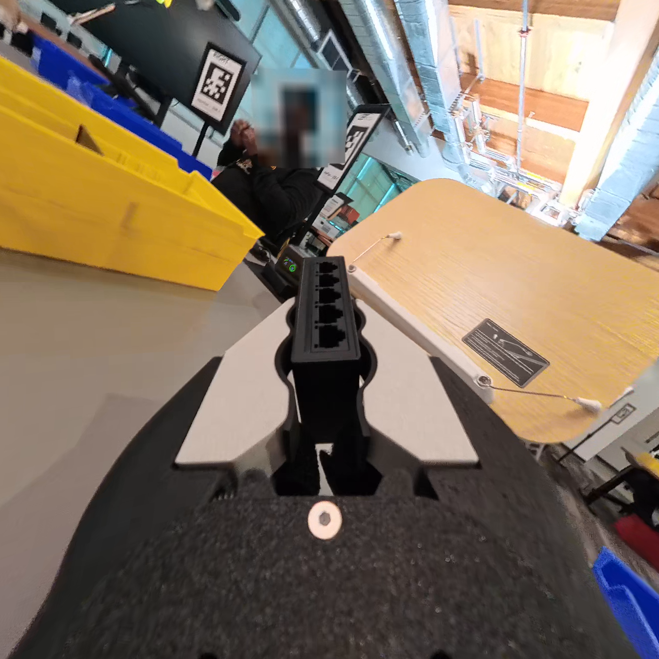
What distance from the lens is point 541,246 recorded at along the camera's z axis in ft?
1.065

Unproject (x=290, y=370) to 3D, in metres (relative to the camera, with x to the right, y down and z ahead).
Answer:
(-0.015, 0.016, 0.109)

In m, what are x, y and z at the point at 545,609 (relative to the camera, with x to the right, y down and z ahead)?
(0.031, 0.040, 0.040)

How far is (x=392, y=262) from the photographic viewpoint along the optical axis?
360 millimetres

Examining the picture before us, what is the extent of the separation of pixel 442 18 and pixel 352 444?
13.960 feet

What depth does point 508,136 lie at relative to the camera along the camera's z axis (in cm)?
441.2

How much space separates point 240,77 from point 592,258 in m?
1.751

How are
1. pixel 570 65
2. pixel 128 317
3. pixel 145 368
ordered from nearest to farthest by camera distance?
pixel 145 368 < pixel 128 317 < pixel 570 65

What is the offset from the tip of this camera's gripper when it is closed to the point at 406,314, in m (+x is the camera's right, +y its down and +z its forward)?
(0.083, 0.000, 0.140)

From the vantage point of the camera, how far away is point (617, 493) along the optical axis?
3.817 metres

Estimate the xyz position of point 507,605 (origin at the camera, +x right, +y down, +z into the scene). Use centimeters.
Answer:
(2.6, 4.0, 4.0)

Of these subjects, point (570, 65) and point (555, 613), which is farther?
point (570, 65)

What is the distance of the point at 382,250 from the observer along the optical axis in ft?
1.226

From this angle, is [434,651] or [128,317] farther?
[128,317]

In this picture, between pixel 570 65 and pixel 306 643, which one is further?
pixel 570 65

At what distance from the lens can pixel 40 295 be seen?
0.206 m

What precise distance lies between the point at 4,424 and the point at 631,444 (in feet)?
21.151

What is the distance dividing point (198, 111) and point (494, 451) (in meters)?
1.980

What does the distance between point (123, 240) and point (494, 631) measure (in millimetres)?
342

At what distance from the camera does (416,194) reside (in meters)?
0.411

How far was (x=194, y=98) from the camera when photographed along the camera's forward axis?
57.28 inches

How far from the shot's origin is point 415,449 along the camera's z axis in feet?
0.213

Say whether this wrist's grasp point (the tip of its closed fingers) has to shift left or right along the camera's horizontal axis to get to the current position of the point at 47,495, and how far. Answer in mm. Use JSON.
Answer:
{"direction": "left", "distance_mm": 125}

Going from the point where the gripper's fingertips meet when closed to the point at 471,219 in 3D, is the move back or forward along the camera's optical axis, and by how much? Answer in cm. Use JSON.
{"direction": "forward", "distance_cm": 21.4}

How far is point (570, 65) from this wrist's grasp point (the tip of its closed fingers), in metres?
4.565

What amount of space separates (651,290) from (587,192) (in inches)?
179.23

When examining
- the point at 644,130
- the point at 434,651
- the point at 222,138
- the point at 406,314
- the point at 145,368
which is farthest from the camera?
the point at 222,138
